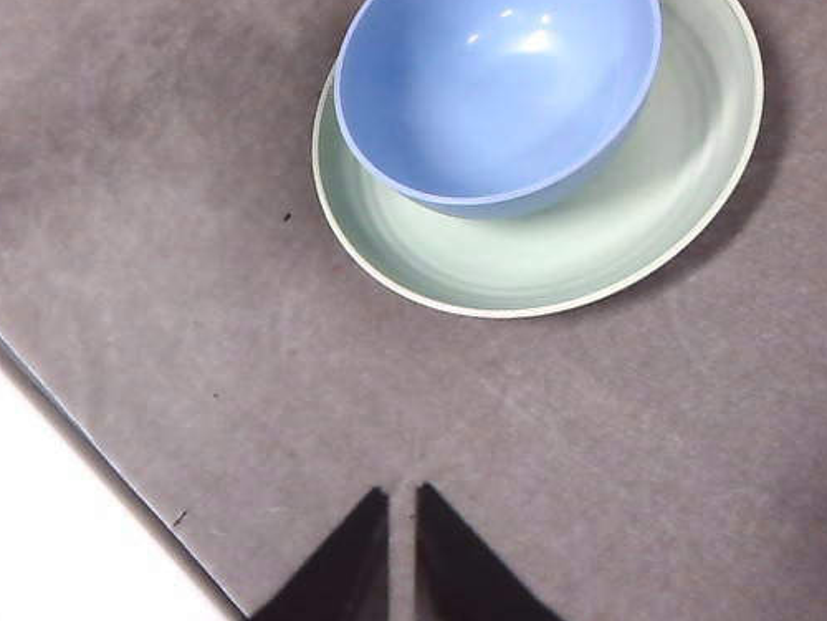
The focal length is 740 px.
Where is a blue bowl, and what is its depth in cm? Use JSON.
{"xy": [497, 62], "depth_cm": 35.9}
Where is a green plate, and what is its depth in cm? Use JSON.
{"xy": [559, 259], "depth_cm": 32.8}
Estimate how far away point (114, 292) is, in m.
0.41
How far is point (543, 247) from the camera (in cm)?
33.4
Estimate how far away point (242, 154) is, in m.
0.41
